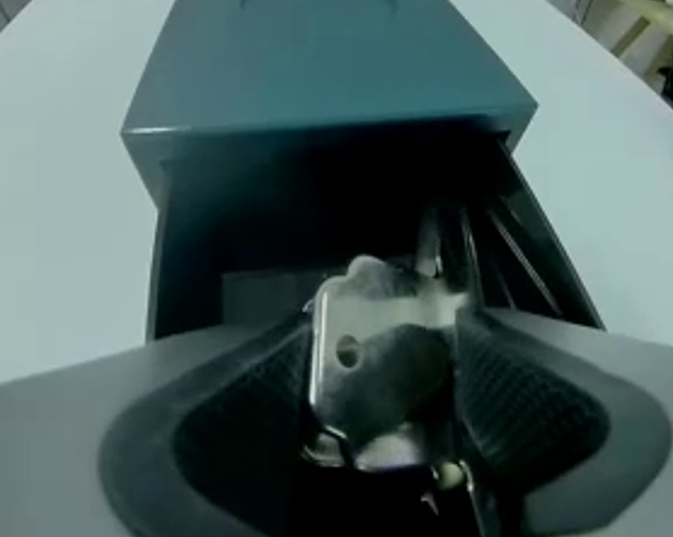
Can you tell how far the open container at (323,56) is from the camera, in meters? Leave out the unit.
0.134
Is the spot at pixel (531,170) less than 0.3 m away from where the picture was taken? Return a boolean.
true
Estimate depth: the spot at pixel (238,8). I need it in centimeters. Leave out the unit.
15.0
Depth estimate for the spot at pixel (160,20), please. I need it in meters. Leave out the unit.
0.275
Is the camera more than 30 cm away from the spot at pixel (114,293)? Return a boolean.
false
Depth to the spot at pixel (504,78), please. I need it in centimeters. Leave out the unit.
13.4
